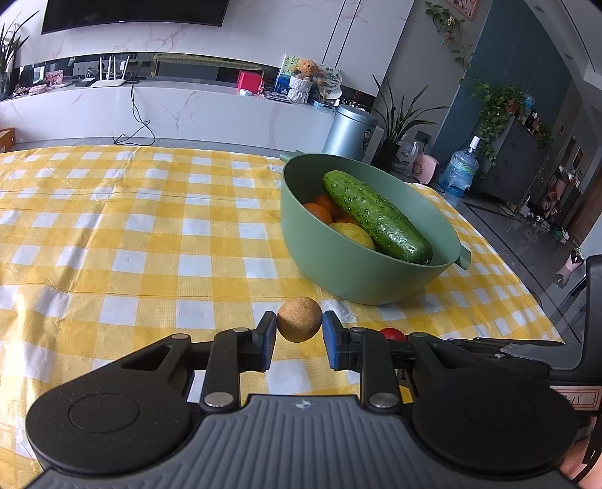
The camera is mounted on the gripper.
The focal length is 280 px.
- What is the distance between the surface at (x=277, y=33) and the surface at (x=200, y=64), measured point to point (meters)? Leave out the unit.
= 0.52
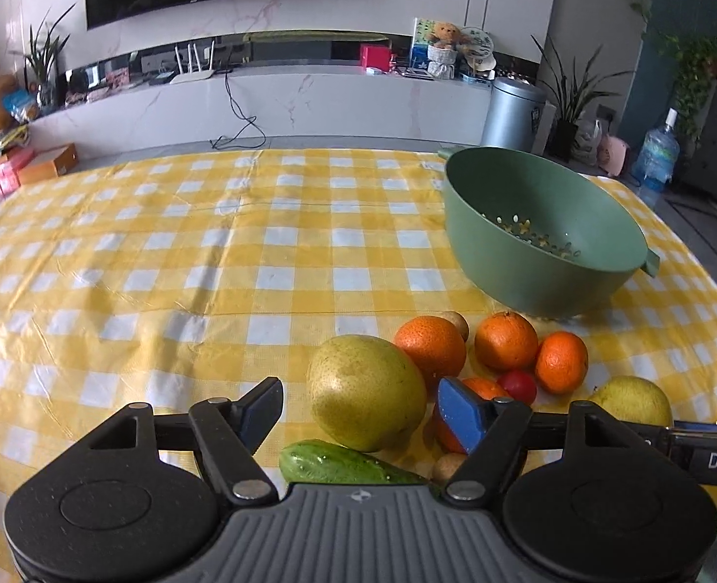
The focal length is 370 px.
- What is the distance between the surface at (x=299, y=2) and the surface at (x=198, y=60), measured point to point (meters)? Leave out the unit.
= 0.56
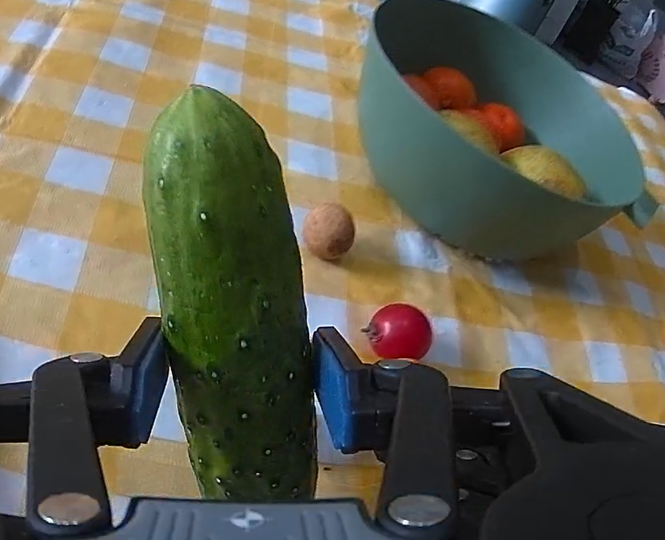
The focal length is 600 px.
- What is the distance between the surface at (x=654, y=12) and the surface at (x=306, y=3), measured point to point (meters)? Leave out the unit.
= 1.94
